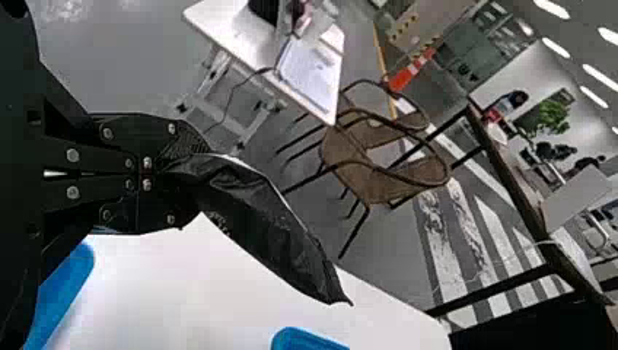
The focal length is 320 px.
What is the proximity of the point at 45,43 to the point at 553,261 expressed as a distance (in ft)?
7.616

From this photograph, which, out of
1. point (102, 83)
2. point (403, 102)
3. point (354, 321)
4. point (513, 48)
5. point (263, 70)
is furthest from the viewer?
point (513, 48)

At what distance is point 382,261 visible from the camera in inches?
81.71

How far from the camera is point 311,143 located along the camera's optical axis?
237.7cm

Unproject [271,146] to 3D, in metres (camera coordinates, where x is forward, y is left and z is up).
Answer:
(2.047, 0.243, 0.176)

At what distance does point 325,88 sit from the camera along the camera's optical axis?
1251 mm

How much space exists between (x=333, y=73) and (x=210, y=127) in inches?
29.78

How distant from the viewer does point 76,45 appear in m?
1.583

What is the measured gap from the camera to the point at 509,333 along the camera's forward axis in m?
1.564

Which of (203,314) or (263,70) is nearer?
(203,314)

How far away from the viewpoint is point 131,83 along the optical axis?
5.477 feet

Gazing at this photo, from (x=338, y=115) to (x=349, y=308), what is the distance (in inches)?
52.96

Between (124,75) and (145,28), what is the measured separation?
540mm

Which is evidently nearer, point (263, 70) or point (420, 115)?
point (263, 70)

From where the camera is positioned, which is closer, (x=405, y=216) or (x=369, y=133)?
(x=369, y=133)

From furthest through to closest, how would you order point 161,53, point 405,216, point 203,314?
point 405,216 > point 161,53 > point 203,314

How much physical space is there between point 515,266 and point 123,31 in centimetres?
440.4

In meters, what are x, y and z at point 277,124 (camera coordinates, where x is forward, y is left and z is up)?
(2.249, 0.226, 0.349)

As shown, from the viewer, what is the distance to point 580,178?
3.989ft

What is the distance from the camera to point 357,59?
525.5cm

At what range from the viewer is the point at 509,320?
5.284 feet

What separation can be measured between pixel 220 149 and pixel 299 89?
0.779 meters

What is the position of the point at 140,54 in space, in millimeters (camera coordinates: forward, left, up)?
(1851, 997, 705)
